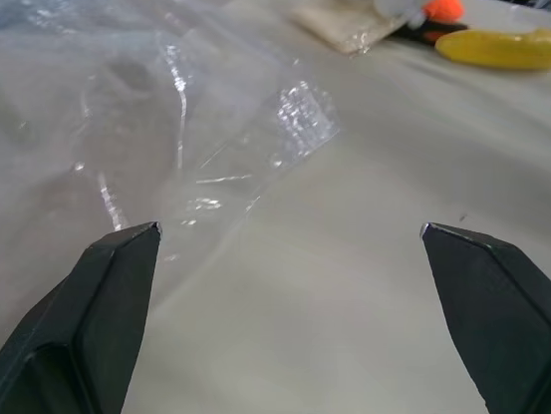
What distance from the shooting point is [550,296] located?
0.07 m

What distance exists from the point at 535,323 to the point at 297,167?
0.613 ft

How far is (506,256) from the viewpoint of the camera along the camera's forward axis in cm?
7.5

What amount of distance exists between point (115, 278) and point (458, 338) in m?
0.07

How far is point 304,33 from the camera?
385mm

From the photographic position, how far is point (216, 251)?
0.639ft

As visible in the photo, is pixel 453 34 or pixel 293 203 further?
pixel 453 34

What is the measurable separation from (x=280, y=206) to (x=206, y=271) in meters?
0.06

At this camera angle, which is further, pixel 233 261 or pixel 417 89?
pixel 417 89

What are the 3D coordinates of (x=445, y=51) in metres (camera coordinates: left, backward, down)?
(-0.162, -0.385, -0.149)

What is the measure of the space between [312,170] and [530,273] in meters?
0.18

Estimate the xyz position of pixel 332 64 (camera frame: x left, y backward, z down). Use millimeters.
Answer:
(-49, -350, -125)

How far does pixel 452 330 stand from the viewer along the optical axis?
88mm

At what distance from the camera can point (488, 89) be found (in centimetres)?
35.6

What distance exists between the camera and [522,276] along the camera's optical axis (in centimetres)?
7.0

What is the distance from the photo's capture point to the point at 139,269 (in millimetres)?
84

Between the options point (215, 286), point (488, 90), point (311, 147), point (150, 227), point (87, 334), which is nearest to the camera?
point (87, 334)

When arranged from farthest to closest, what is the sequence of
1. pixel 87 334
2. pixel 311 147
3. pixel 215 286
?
pixel 311 147
pixel 215 286
pixel 87 334

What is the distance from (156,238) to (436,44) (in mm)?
382

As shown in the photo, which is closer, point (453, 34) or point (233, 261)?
point (233, 261)

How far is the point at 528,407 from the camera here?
0.07 meters

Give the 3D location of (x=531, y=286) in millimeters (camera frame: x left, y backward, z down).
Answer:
(-44, -68, 14)

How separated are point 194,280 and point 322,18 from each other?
30.9cm
